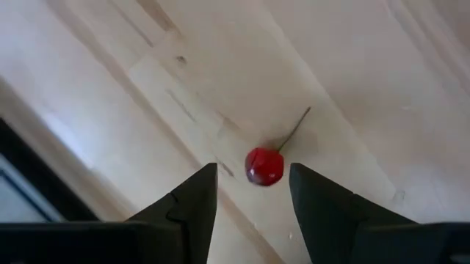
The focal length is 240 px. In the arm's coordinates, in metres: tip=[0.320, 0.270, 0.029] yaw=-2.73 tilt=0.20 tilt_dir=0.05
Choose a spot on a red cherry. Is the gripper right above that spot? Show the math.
Red cherry: at (265, 166)
Going straight down, the gripper lands at: (263, 155)
Error right in the image: about 0.002 m
Error up in the image: about -0.006 m
Image right, in the arm's axes = (cos(yaw), sin(yaw)) = (cos(-2.73), sin(-2.73)) = (-0.916, -0.400)
Image up, in the arm's axes = (-sin(yaw), cos(yaw)) = (0.400, -0.916)
Move = error right * image right + error up * image up = 0.002 * (-0.916, -0.400) + (-0.006) * (0.400, -0.916) = (-0.004, 0.005) m
Target = tip + move = (0.320, 0.270) + (-0.004, 0.005) = (0.316, 0.275) m
Length of the move = sqrt((-0.004)^2 + 0.005^2) = 0.006 m
Lined up (within 0.02 m)? 0.006 < 0.02, so yes
